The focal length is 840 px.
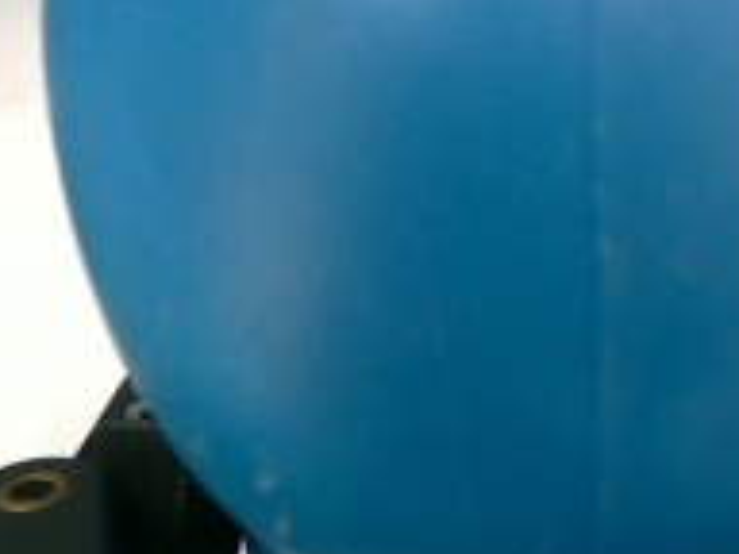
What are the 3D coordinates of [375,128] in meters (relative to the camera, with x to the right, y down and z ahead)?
(0.000, -0.008, 0.045)

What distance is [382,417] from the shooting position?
0.050 m

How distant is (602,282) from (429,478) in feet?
0.052

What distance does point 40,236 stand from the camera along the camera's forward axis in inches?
10.82

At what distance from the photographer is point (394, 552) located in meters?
0.054

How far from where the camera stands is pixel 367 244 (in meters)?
0.047

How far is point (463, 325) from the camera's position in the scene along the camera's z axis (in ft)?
0.156

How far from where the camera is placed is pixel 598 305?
4.7cm

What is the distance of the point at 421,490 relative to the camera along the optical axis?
2.03 inches

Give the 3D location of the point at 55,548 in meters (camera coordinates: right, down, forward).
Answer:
(-0.024, 0.021, 0.065)

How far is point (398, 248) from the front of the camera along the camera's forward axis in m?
0.047

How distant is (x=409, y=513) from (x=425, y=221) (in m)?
0.019

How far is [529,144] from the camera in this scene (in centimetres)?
4.5

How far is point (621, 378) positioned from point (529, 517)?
11 mm

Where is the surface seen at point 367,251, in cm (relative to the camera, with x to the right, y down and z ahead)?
(0.0, -0.1, 4.7)
